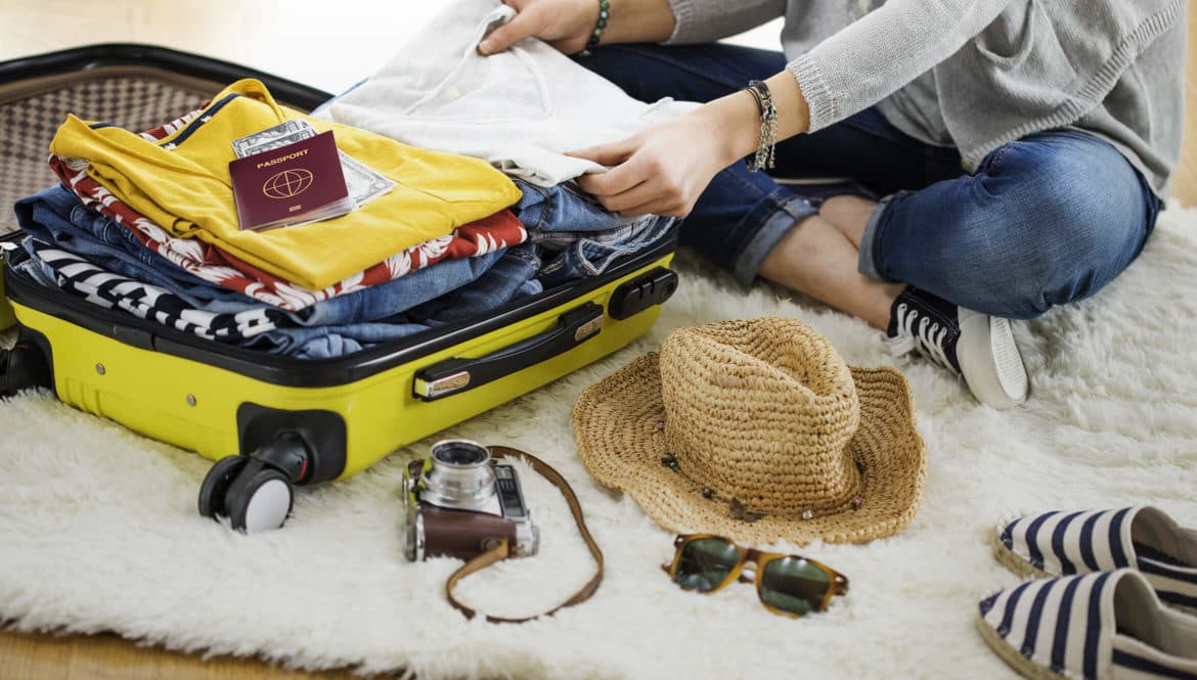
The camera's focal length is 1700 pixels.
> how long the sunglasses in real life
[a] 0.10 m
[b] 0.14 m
[b]
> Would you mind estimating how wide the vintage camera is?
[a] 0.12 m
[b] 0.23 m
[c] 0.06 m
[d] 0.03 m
[a]
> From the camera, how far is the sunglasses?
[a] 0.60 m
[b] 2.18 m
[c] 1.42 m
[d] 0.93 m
[c]
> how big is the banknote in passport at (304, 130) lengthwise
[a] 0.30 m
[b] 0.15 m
[b]
